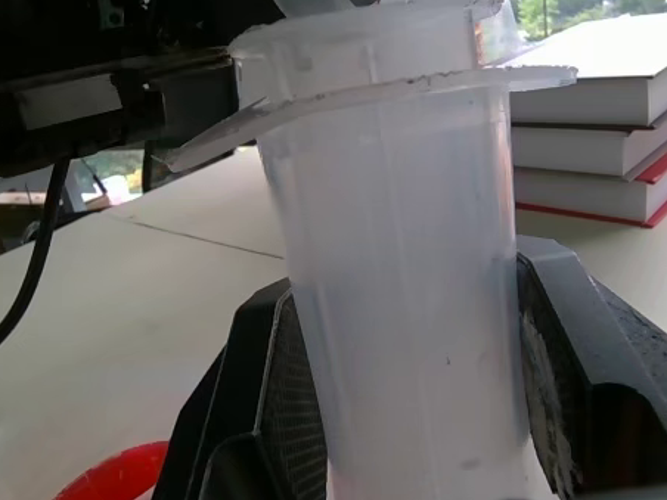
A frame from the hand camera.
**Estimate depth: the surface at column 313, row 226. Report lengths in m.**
Roughly 0.079 m.

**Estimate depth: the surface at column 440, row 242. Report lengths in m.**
Roughly 0.076 m.

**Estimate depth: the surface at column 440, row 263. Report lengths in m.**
Roughly 0.076 m.

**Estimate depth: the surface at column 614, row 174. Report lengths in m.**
Roughly 0.392 m.

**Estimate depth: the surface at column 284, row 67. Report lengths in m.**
Roughly 0.075 m.

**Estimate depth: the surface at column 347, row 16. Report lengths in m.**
Roughly 0.071 m.

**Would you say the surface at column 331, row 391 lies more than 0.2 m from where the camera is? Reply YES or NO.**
NO.

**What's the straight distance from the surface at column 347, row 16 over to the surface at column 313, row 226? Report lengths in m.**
Roughly 0.027 m.

